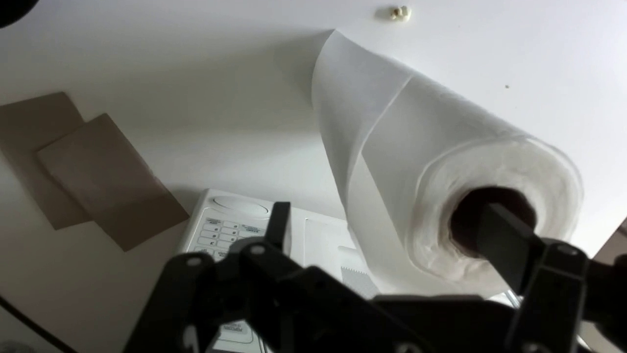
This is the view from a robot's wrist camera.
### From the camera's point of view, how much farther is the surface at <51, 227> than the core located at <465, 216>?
Around 290 mm

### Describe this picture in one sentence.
A black gripper is at a roll of white paper towel on a white surface, with two flat brown squares and a white device with labelled buttons nearby.

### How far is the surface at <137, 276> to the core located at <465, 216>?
Around 480 mm

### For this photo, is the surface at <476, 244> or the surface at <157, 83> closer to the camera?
The surface at <476, 244>

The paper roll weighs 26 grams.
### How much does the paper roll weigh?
The paper roll weighs 26 grams.

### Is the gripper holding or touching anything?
It appears to be gripping the end of the white paper roll, with one finger inside the hole.

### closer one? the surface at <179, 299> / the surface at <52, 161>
The surface at <179, 299>

